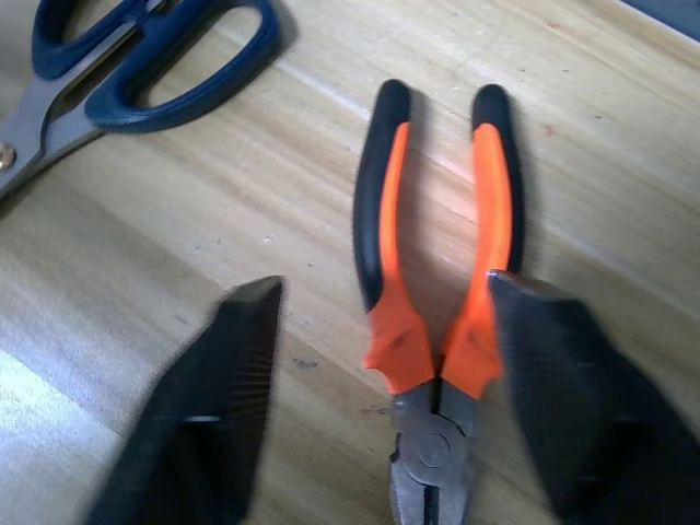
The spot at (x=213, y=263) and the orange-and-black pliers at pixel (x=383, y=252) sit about 0.06 m from each other.
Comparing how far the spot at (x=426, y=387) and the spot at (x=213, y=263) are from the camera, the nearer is the spot at (x=426, y=387).
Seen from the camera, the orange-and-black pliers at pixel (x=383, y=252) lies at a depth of 0.13 m.
